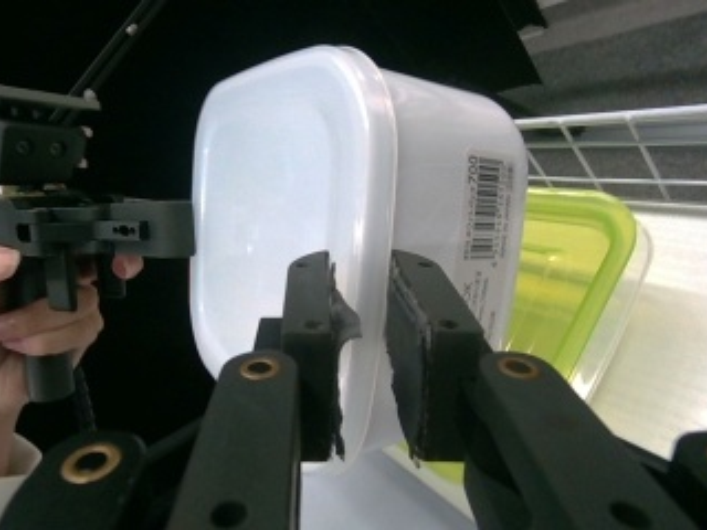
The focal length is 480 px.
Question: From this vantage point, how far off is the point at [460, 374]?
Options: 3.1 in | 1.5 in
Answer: 3.1 in

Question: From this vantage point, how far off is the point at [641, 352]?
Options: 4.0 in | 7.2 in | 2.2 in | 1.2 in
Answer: 7.2 in

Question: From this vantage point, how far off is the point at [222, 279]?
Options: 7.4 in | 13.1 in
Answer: 7.4 in

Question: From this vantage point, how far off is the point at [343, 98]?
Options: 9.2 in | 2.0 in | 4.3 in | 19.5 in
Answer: 4.3 in

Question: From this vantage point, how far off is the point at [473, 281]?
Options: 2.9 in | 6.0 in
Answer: 6.0 in

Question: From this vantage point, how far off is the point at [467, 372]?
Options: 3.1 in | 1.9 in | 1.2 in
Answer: 3.1 in

